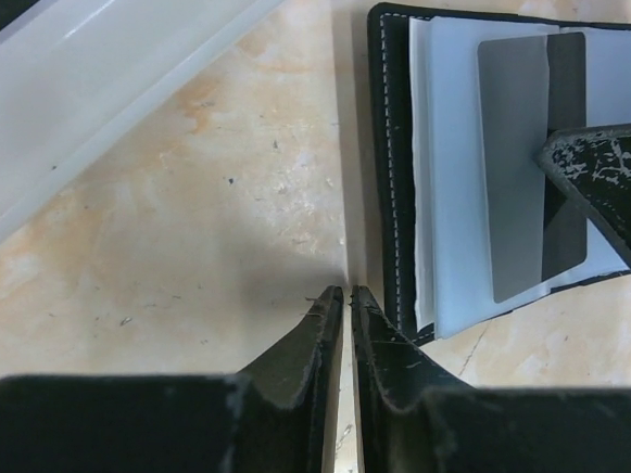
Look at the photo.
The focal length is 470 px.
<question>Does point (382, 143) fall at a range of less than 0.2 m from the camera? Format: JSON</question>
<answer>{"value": true}</answer>
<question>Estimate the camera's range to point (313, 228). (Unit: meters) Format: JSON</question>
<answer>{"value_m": 0.137}</answer>
